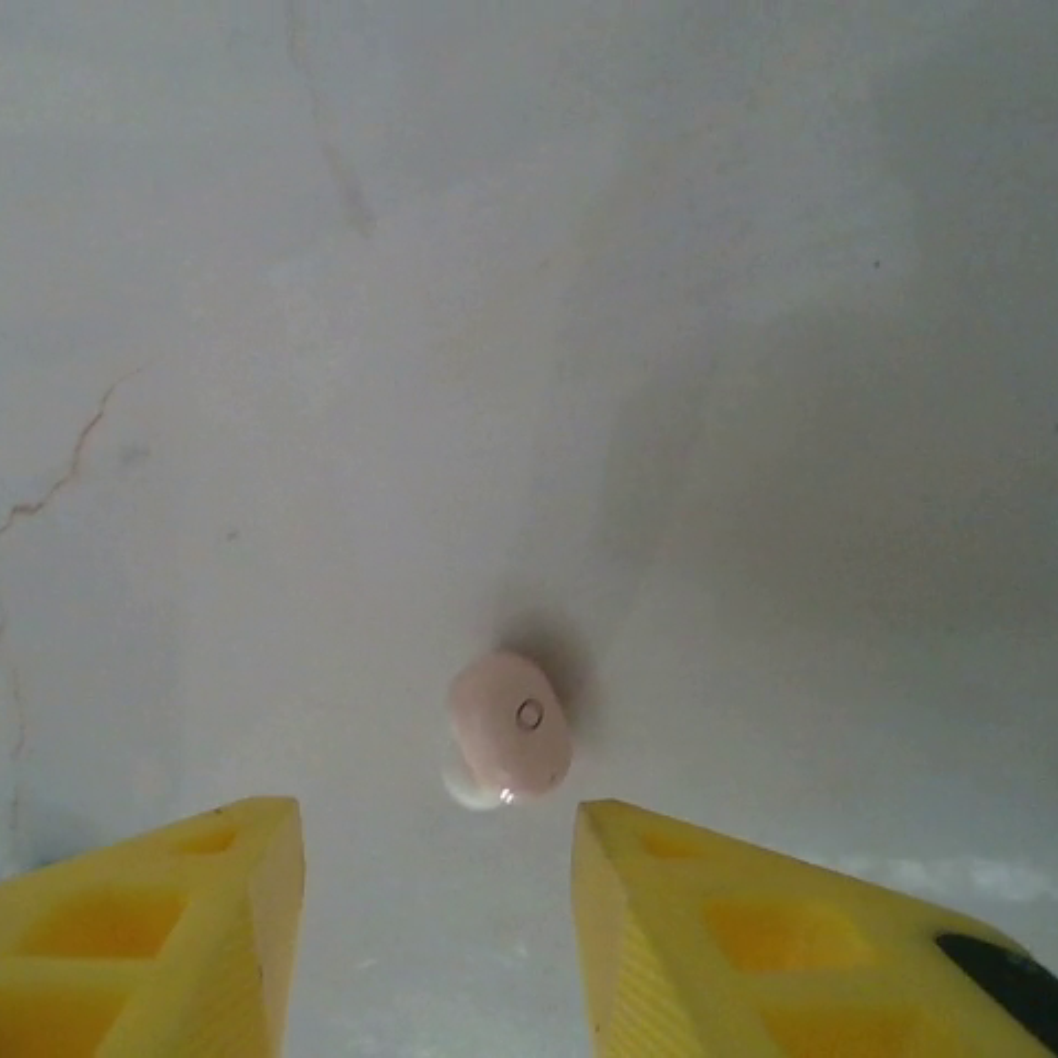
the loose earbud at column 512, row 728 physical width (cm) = 1.7
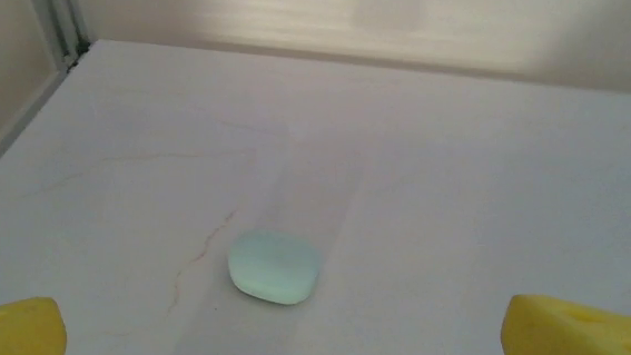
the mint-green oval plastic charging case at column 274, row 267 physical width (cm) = 5.7
